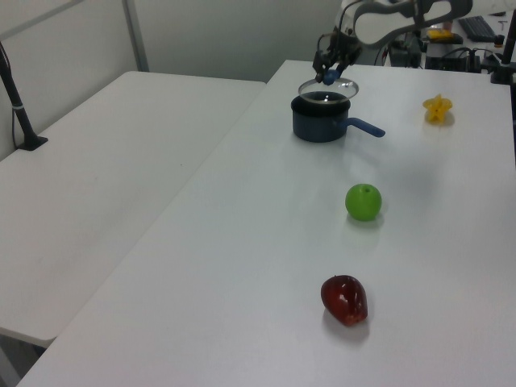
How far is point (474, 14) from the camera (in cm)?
96.0
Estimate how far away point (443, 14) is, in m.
0.969
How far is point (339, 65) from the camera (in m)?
1.368
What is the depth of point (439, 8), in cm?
96.7
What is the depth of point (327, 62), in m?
1.314
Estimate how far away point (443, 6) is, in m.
0.962
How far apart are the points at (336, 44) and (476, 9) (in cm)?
37.6
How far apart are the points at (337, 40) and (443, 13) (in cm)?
32.4
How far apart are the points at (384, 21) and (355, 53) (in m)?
0.292
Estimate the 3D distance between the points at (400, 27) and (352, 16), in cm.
17.7
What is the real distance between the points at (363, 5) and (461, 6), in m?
0.256
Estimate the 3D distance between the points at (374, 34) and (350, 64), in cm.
29.7
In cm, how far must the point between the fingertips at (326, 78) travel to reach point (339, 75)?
3.5
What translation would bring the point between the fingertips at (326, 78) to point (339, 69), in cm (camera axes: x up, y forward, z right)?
2.3, -0.7, 3.3
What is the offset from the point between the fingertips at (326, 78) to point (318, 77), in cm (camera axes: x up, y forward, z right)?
-0.6, -3.6, -2.9
